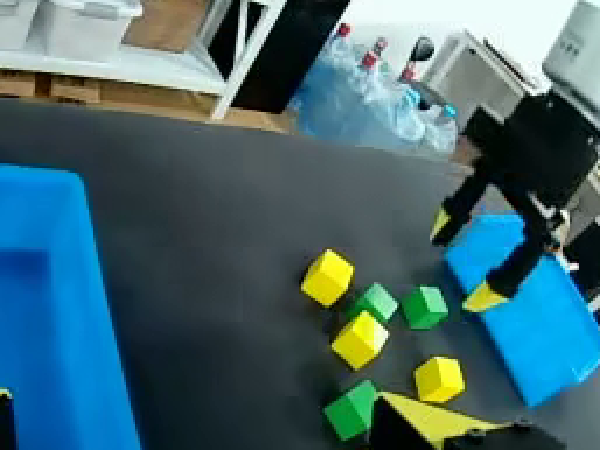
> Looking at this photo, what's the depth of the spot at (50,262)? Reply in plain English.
The range from the camera to the spot at (50,262) is 0.29 m.
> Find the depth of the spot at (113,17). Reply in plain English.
From the lens, the spot at (113,17) is about 1.35 m away.
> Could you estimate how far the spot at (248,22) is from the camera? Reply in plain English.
Looking through the camera, the spot at (248,22) is about 1.79 m away.
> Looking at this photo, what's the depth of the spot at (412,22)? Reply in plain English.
The spot at (412,22) lies at roughly 2.67 m from the camera.
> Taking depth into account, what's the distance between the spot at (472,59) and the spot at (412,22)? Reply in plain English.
The estimated distance from the spot at (412,22) to the spot at (472,59) is 0.62 m.
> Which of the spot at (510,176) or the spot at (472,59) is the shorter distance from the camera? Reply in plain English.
Comparing how far the spot at (510,176) and the spot at (472,59) are from the camera, the nearer is the spot at (510,176).
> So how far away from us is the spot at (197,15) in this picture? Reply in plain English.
Measured from the camera, the spot at (197,15) is 1.65 m away.
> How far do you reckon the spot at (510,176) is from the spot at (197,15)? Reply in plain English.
The spot at (510,176) and the spot at (197,15) sit about 1.56 m from each other.
